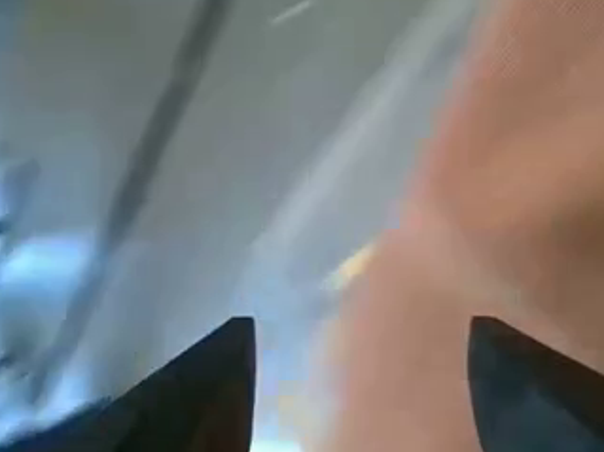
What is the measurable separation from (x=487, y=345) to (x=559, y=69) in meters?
0.084

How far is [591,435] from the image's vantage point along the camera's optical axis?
0.219ft

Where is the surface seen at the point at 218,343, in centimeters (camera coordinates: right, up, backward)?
(-1.2, -1.8, -9.1)

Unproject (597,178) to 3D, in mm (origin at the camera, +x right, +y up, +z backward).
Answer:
(69, 11, -142)

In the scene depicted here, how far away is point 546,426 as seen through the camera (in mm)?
77

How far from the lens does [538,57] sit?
14.9 cm

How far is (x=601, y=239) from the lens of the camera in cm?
14.5

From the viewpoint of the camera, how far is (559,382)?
0.257 feet

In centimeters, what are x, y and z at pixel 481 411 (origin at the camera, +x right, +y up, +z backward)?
(2.9, -3.0, -9.7)

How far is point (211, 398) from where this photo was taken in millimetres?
73

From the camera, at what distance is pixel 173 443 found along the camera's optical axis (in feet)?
0.202

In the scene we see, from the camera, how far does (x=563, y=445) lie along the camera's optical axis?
0.073m

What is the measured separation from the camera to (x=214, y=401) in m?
0.073
